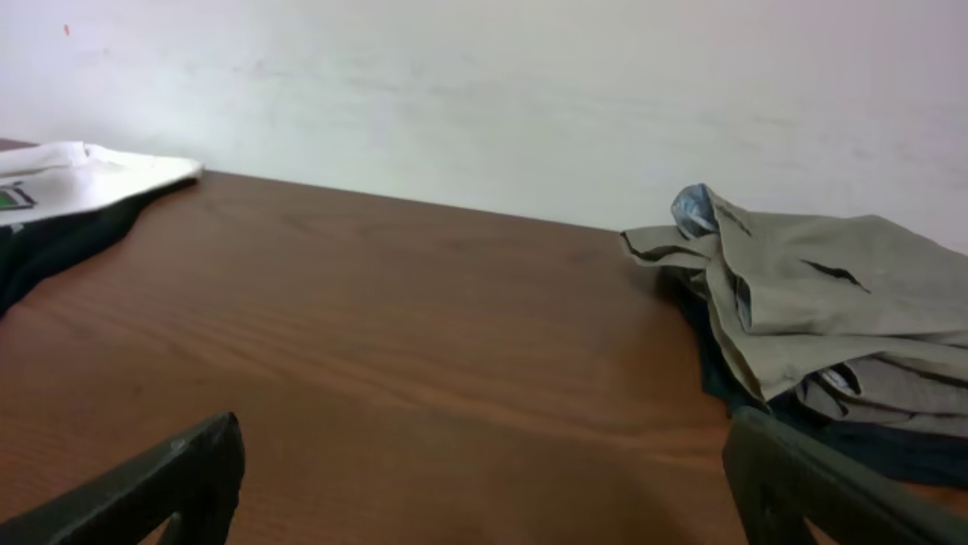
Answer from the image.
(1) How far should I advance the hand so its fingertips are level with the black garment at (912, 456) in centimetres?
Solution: 15.8
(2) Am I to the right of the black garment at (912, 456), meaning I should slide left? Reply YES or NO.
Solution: NO
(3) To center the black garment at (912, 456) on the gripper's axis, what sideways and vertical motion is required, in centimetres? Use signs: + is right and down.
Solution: (26.9, 16.0)
